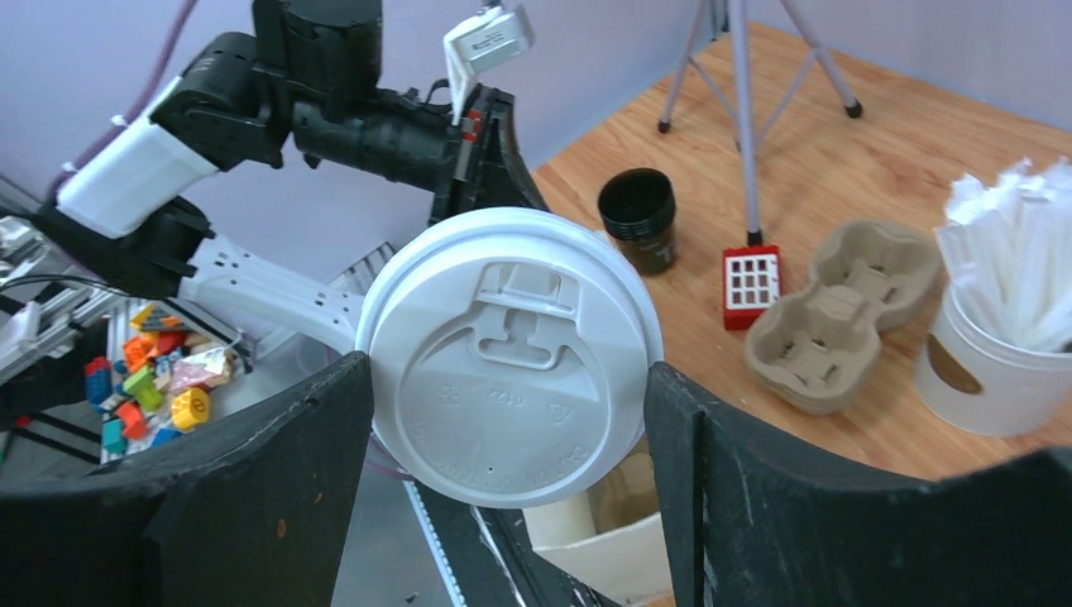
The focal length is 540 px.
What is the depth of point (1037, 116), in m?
0.639
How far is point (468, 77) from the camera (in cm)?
33.2
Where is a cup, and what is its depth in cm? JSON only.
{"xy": [627, 201], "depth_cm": 68.7}
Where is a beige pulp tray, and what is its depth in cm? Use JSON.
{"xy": [813, 344], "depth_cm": 55.3}
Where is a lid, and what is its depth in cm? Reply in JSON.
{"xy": [511, 338], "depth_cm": 14.1}
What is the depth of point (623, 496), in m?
0.533
